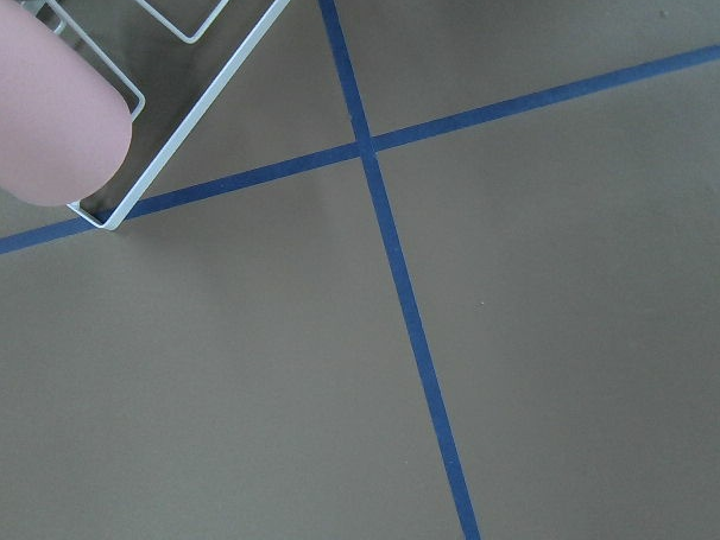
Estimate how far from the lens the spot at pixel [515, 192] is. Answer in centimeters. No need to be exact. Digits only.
35
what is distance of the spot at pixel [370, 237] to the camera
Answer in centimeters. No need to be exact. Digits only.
35
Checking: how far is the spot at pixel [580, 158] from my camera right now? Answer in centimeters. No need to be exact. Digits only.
35
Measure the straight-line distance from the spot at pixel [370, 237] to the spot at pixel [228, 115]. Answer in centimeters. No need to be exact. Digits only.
12
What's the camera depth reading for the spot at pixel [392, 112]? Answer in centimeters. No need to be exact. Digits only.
36
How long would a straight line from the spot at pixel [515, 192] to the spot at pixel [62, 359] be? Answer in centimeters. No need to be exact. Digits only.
31
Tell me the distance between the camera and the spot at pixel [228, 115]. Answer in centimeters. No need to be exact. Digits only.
36
